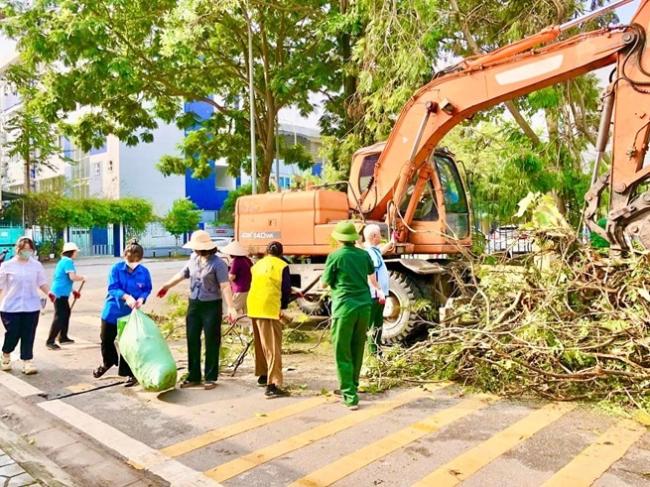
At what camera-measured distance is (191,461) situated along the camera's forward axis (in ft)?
13.8

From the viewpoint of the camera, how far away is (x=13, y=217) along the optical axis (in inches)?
1070

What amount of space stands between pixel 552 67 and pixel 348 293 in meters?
3.60

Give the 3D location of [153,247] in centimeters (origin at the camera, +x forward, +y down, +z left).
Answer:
(3421, 23, 1005)

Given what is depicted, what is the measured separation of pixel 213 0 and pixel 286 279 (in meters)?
8.16

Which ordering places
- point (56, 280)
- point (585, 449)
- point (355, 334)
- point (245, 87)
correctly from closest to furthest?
1. point (585, 449)
2. point (355, 334)
3. point (56, 280)
4. point (245, 87)

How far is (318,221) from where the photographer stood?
879 centimetres

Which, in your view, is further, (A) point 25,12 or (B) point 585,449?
(A) point 25,12

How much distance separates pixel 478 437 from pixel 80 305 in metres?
10.5

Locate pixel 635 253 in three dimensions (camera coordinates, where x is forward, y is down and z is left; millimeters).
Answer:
(5649, 96, -2992)

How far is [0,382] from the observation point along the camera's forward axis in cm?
630

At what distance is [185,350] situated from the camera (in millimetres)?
7890

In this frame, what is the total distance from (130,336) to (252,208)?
427 cm

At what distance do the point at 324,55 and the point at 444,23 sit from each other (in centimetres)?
460

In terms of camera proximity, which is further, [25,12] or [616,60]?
[25,12]

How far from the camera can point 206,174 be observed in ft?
63.8

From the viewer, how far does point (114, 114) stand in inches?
667

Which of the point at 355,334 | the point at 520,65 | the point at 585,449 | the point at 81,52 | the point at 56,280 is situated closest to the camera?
the point at 585,449

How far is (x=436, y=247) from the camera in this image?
8397mm

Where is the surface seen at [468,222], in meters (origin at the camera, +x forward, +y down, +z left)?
(8.91, -0.32, -2.19)

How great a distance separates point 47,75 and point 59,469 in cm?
1301

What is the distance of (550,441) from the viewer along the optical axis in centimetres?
440

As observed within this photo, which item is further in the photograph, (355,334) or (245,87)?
(245,87)
